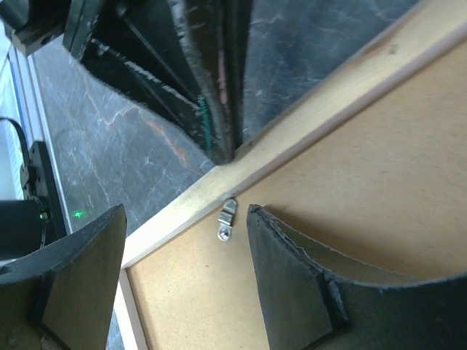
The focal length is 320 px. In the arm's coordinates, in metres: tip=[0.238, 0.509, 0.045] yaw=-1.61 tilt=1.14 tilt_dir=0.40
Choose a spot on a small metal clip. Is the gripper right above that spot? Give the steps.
Small metal clip: pixel (226, 215)
Going straight down, the gripper lands at: (213, 210)
Gap right in the picture ≈ 0.006 m
Gap up in the picture ≈ -0.002 m
Picture right, in the arm's axes = (cos(yaw), sin(yaw)) = (cos(-1.61), sin(-1.61)) = (-0.039, -0.999)
Picture up, in the arm's axes = (-sin(yaw), cos(yaw)) = (0.999, -0.039)
Move = gap right · picture right + gap up · picture up = 0.006 · (-0.039, -0.999) + (-0.002) · (0.999, -0.039) = (-0.002, -0.006) m
New position = tip + move = (0.238, 0.509) + (-0.002, -0.006) = (0.236, 0.503) m
Length of the move = √((-0.002)² + (-0.006)²) = 0.006 m
Lined up (within 0.02 m)? 0.006 < 0.02, so yes
